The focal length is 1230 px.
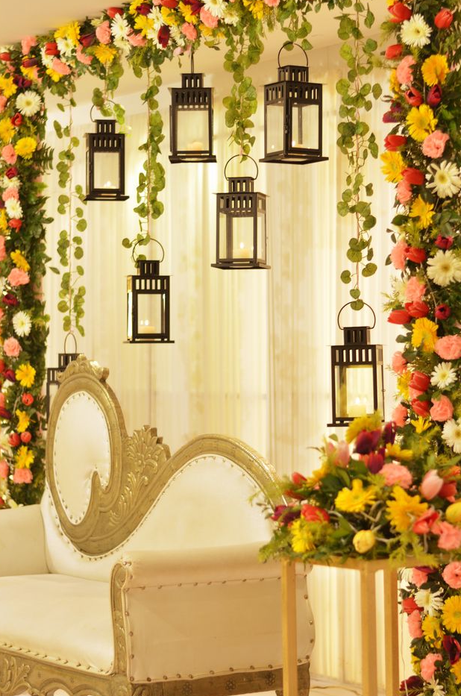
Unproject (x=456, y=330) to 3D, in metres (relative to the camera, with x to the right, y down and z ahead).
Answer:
(0.71, -0.06, 3.86)

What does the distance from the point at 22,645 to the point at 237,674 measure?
81cm

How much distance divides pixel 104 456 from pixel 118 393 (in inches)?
79.0

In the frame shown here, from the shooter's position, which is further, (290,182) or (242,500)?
(290,182)

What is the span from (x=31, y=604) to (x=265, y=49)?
2843 mm

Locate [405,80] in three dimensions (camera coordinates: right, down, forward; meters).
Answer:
(0.56, -0.85, 3.89)

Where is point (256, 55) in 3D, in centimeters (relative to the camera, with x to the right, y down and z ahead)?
(10, -110, 462)

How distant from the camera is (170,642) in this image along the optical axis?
12.1 feet

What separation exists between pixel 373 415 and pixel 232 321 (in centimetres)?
302

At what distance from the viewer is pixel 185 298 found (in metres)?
6.38

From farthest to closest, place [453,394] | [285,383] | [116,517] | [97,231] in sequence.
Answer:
[97,231] → [285,383] → [116,517] → [453,394]

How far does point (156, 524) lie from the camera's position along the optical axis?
4.50 meters

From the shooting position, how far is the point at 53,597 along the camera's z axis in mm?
4375

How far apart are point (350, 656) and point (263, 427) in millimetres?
1152

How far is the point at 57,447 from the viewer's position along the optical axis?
5.19 metres

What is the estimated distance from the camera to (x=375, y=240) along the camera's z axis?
17.6ft

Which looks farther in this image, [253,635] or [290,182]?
[290,182]

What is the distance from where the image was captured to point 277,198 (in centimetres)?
579

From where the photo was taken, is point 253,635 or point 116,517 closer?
point 253,635

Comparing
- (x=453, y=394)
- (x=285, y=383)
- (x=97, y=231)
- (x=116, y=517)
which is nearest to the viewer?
(x=453, y=394)

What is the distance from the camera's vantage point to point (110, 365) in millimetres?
6949

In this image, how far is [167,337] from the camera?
5.10m

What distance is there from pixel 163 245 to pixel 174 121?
6.50 ft
